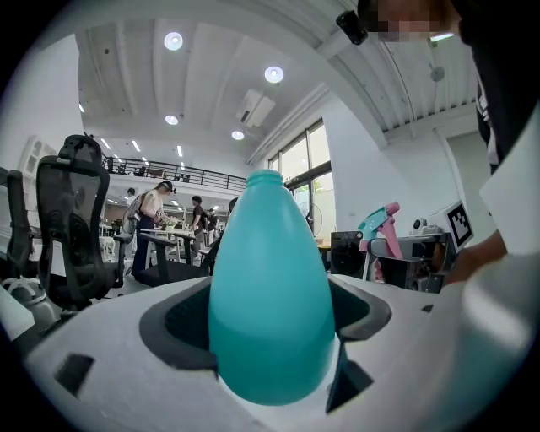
Checking: how far is point x=283, y=172 from my camera right now? Answer in a sentence.
Answer:
Along the camera's viewing axis, point x=283, y=172 is 4.71 m out.
